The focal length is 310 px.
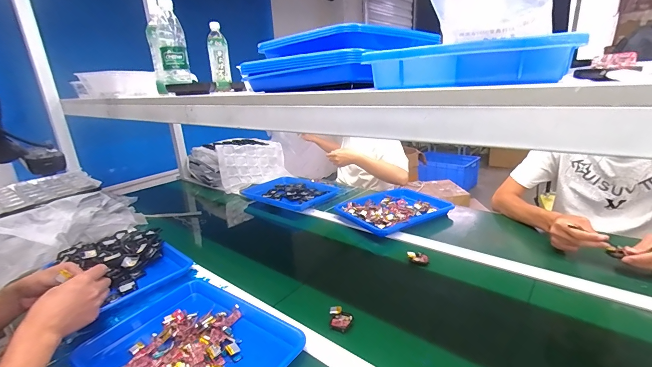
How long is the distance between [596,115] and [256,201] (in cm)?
106.4

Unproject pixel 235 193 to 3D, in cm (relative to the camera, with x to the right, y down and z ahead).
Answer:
(-36.8, 4.2, 128.1)

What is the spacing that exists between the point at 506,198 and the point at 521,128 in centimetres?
76.0

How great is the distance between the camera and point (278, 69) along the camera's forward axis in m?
0.502

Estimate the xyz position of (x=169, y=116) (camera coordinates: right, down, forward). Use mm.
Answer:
(-327, -140, 659)

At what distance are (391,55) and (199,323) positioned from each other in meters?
0.538

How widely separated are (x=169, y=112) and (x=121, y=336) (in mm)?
436

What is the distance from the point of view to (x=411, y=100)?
1.140 ft

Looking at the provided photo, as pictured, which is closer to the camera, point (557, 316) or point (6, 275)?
point (6, 275)

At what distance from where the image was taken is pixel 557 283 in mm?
649

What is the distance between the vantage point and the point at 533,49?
0.300 meters

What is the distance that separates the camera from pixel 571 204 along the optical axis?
933mm

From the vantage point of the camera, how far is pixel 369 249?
0.875m

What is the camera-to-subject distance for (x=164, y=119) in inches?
26.73

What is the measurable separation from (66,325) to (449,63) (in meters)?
0.649

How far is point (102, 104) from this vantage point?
2.967ft

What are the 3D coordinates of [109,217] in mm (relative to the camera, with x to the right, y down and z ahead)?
(-670, 105, 974)

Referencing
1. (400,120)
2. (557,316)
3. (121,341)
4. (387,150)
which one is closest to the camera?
(400,120)

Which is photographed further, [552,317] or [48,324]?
[552,317]

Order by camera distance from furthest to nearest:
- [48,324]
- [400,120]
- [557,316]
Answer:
[557,316]
[48,324]
[400,120]

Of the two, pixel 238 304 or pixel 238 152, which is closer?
pixel 238 304

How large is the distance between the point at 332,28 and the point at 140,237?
0.735 m

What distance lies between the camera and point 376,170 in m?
1.250
